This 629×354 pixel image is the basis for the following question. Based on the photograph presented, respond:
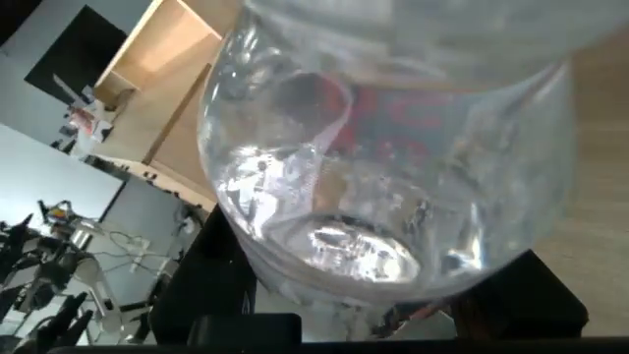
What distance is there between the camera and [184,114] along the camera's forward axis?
2.690ft

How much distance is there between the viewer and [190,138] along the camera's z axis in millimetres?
843
